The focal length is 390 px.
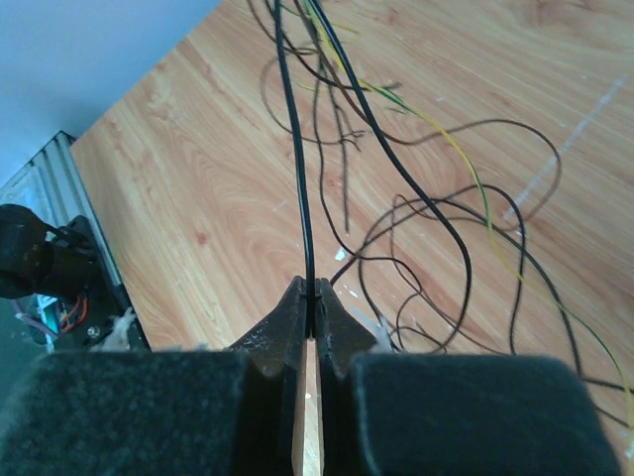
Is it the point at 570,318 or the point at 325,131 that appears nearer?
the point at 570,318

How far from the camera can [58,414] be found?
0.031 metres

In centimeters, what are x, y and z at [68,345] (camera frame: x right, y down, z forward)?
(-30.0, 13.5, 46.7)

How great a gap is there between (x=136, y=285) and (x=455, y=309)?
0.364 meters

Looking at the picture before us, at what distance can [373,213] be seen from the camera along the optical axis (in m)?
0.379

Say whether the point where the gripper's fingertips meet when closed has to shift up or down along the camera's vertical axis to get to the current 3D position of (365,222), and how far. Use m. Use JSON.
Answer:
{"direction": "up", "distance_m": 0.032}

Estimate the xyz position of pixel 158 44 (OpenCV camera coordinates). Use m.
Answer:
(-0.256, -0.316, 0.630)

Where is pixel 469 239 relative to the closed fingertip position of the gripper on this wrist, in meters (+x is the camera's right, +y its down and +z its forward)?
(0.142, -0.016, 0.186)

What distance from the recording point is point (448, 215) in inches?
13.77

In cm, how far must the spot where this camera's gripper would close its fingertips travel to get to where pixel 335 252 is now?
23.2

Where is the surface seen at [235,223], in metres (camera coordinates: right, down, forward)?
(-0.090, -0.014, 0.441)

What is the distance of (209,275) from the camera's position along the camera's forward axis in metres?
0.428

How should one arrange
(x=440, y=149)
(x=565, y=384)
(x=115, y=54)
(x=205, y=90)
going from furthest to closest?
(x=115, y=54) > (x=205, y=90) > (x=440, y=149) > (x=565, y=384)

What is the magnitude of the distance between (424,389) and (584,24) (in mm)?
468

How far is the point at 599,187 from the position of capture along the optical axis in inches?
12.19

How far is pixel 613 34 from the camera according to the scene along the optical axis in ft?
1.151

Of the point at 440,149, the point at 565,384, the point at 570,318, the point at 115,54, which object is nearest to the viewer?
the point at 565,384

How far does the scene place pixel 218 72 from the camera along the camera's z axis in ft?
1.814

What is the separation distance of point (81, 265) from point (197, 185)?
17.3 cm

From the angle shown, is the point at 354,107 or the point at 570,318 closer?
the point at 570,318

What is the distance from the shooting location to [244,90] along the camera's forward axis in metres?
0.517

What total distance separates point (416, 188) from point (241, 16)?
0.417 meters

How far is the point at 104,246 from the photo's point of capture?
1.688 feet

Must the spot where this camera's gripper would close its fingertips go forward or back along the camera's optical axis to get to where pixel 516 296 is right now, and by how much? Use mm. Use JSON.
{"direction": "forward", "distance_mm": 156}

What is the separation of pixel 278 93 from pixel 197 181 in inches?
6.01

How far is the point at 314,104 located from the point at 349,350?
421 mm

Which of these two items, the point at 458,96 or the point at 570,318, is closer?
the point at 570,318
